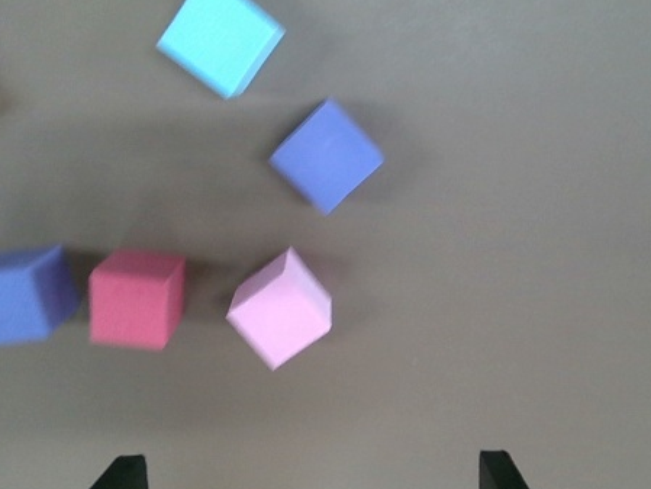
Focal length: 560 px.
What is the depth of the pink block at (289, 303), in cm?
48.1
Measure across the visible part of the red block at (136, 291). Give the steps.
Actual size ≈ 8.3 cm
Edges: (134, 346), (138, 251)
Size in the image = √((138 − 134)² + (346 − 251)²) = 95 px
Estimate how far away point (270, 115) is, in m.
0.46
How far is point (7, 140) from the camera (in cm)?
45.9
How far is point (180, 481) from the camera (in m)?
0.57
